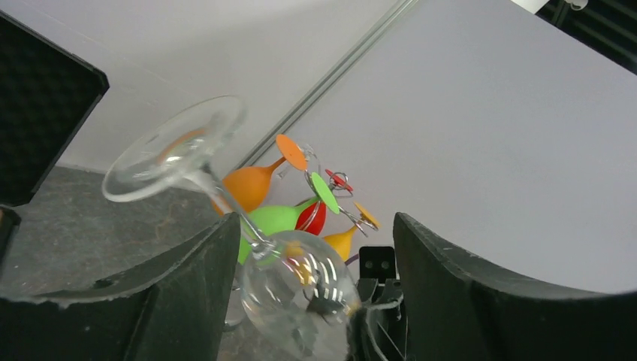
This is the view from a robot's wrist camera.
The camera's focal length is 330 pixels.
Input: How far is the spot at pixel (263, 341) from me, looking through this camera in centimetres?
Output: 67.7 cm
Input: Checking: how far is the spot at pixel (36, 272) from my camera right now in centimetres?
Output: 43.5 cm
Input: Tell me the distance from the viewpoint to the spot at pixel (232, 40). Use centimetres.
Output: 67.2 cm
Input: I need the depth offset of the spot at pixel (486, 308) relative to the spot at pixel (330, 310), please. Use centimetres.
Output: -13.8 cm
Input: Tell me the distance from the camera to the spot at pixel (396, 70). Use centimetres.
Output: 87.1 cm
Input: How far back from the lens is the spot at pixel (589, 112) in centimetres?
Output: 68.4 cm
